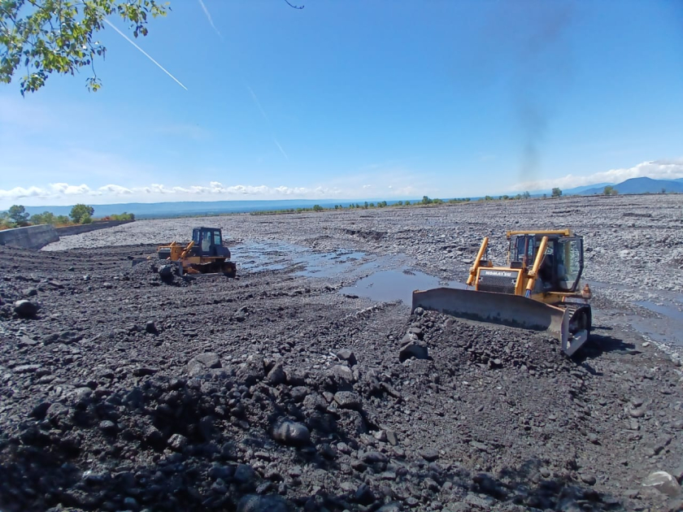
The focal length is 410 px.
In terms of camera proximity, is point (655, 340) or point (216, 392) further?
point (655, 340)

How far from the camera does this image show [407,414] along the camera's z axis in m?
5.24

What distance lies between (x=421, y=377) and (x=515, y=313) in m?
2.61

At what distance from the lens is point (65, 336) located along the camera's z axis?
6898 mm

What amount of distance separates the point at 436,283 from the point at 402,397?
974cm

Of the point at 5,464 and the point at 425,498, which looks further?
the point at 425,498

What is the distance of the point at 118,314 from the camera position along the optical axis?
32.4 feet

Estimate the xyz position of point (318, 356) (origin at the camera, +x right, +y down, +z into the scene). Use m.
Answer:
(-0.40, 1.74, 7.10)

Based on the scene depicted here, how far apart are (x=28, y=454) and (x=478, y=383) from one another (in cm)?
552

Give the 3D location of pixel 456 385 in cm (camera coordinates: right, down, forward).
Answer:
(174, 197, 620)

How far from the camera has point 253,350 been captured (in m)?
7.04

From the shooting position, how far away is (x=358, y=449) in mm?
4258

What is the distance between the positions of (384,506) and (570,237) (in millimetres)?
7260

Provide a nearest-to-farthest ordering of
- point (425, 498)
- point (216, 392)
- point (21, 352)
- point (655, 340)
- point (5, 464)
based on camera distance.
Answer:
1. point (5, 464)
2. point (425, 498)
3. point (216, 392)
4. point (21, 352)
5. point (655, 340)

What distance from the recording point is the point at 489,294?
7898 millimetres

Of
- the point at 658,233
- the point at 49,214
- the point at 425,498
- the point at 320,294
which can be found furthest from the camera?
the point at 49,214

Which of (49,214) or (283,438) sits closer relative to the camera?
(283,438)

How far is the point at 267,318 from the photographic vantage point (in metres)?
10.1

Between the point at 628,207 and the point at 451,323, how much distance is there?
36929mm

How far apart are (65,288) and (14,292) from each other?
2169mm

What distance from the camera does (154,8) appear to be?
14.8ft

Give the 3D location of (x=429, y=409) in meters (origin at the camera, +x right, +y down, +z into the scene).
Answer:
(1.17, 2.04, 5.44)

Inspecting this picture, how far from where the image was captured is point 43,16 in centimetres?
396
